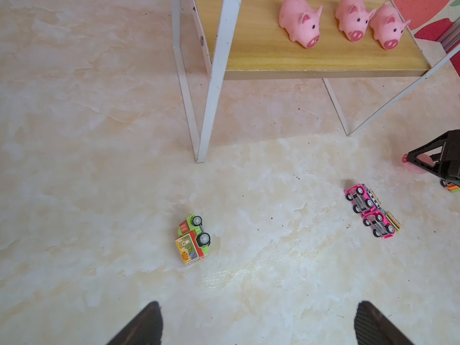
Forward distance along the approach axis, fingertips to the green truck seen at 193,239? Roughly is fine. Around 15 cm forward.
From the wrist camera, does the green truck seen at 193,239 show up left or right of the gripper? Left, as far as I can tell.
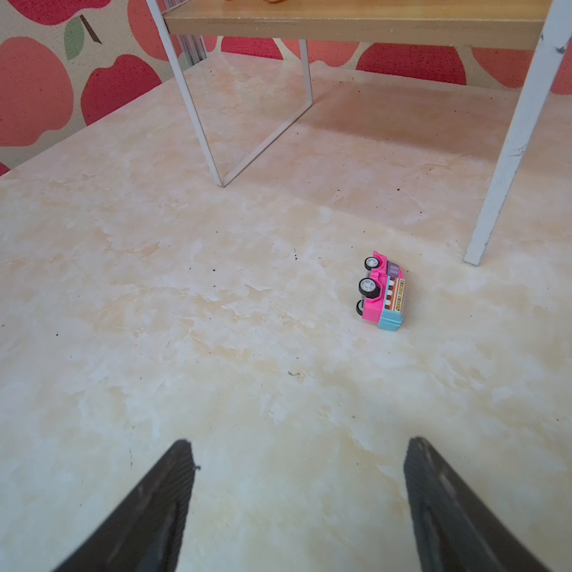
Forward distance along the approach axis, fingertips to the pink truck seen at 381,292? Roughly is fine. Around 14 cm forward.
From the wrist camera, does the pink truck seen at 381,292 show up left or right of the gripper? Right, as far as I can tell.
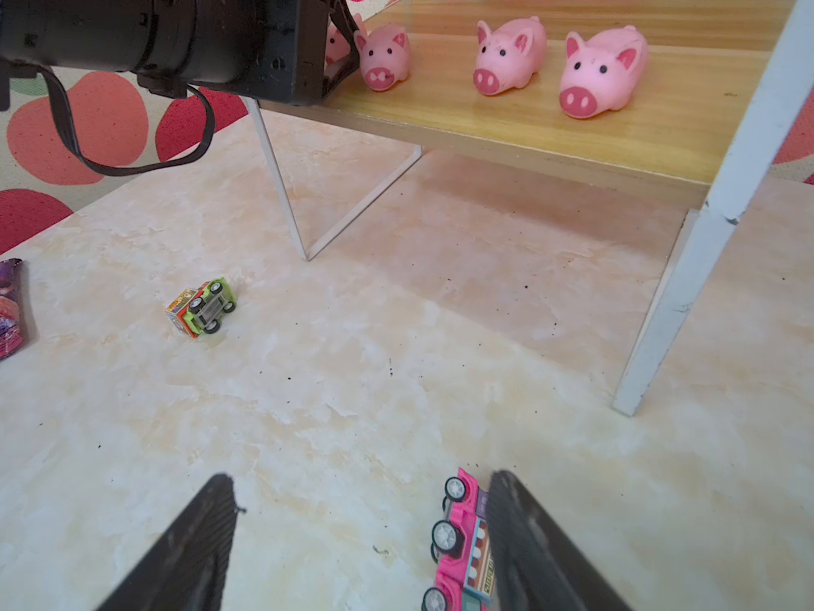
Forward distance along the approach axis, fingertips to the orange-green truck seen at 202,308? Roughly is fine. Around 24 cm forward.
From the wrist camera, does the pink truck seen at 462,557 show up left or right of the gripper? Right, as far as I can tell.
